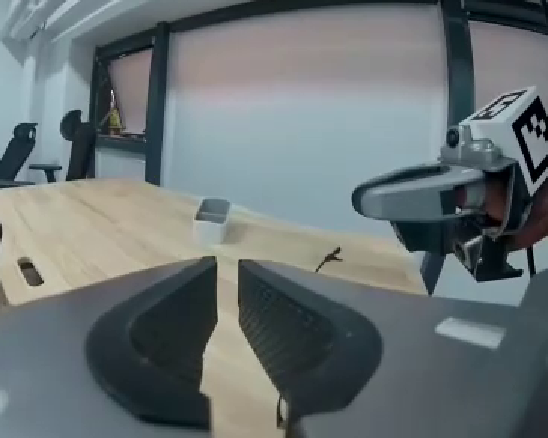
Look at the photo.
A straight line from the surface at (98, 268) to the surface at (33, 6) would be 2455 millimeters long.
The surface at (241, 166) lies at roughly 1257 millimeters from the camera.
Compared with the surface at (57, 253), the surface at (33, 6) is farther from the lens by 267 millimeters.
When the surface at (98, 268) and the surface at (54, 56) are compared by distance to the camera, the closer is the surface at (98, 268).
Comparing the surface at (39, 225) and the surface at (246, 54), the more distant object is the surface at (246, 54).
The vector from the surface at (246, 54) to the surface at (57, 253) has a length of 1266 millimeters.
